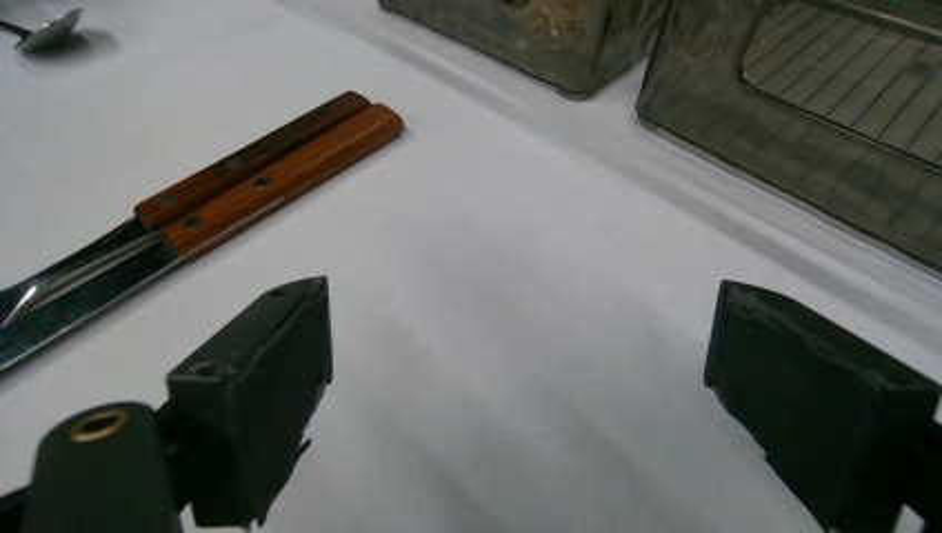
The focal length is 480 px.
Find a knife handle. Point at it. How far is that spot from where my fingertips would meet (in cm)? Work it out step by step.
Where the fingertips would meet: at (509, 294), depth ~ 11.2 cm
Knife handle: at (161, 209), depth ~ 16.5 cm
Ahead = object depth - fingertip depth = 16.5 - 11.2 = 5.3 cm
Right of the fingertips ~ -11.5 cm
Down from the fingertips ~ -2.6 cm
Distance = sqrt(ahead**2 + right**2 + down**2) = sqrt(5.3**2 + (-11.5)**2 + (-2.6)**2) = 12.9 cm
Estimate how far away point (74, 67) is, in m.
0.25
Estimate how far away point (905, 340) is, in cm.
13.9
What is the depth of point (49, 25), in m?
0.25
